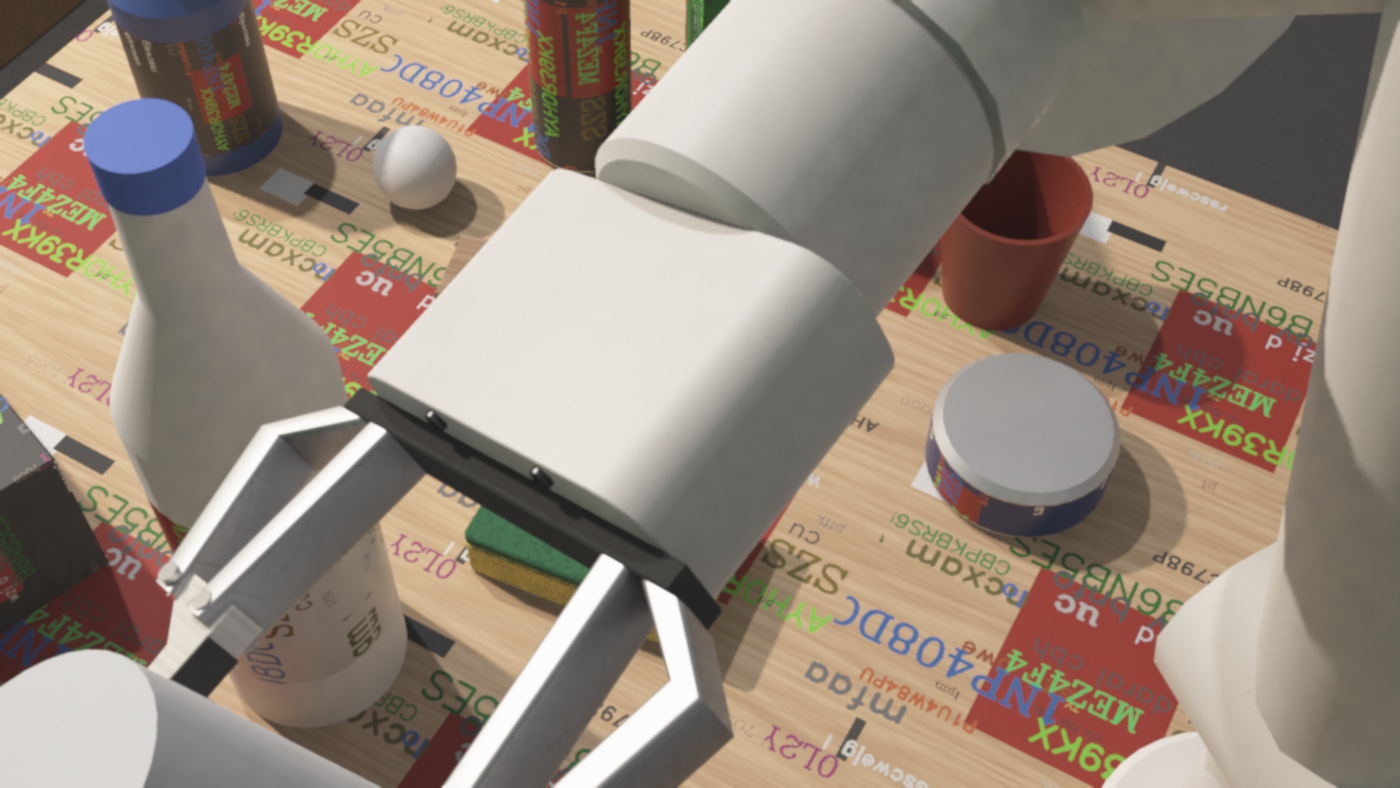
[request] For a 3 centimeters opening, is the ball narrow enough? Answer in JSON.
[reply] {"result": false}
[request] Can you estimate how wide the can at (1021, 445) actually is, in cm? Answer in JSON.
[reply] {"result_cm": 8.2}
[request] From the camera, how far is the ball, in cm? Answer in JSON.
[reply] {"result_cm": 81.8}
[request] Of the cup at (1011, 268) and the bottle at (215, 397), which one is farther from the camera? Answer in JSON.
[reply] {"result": "cup"}
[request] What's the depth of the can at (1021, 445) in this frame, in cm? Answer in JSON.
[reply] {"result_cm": 72.4}
